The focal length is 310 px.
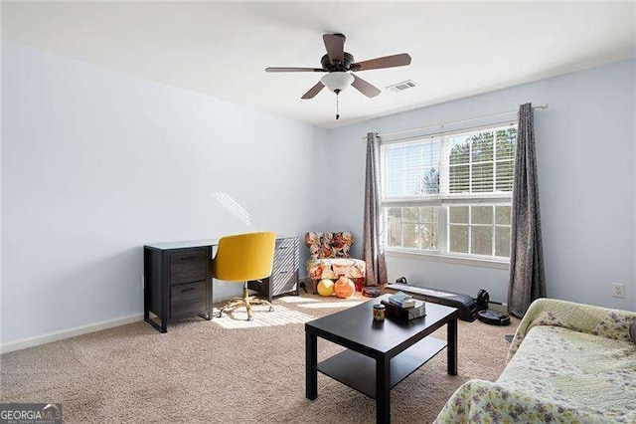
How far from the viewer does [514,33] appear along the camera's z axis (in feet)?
7.67

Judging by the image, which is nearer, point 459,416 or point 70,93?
point 459,416

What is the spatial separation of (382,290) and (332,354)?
183cm

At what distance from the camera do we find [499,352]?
239 centimetres

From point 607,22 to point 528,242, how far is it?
6.21 ft

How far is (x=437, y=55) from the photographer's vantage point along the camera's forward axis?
267 centimetres

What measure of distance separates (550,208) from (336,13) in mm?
2817

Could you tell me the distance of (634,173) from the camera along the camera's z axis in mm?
2705

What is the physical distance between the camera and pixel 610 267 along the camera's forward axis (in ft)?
9.29

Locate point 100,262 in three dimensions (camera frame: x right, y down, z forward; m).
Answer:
(-2.05, 0.47, 2.89)

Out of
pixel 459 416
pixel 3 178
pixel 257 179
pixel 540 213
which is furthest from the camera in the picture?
pixel 257 179

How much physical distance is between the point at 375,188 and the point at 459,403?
3414mm

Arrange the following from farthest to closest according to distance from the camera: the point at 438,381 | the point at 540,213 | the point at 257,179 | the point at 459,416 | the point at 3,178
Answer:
the point at 257,179, the point at 540,213, the point at 3,178, the point at 438,381, the point at 459,416

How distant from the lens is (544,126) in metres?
3.16

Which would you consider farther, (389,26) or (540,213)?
(540,213)

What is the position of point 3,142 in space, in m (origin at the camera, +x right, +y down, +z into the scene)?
(-2.47, -0.54, 2.41)

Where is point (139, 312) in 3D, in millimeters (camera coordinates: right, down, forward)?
(-1827, 1023, 3141)

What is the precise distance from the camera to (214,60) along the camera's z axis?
9.04ft

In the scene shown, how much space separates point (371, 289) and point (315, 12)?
3.18 meters

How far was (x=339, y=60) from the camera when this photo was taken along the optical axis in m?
2.34

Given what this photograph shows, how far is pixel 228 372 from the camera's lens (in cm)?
214

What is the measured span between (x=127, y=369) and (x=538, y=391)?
2.45m

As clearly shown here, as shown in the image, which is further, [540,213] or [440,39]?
[540,213]
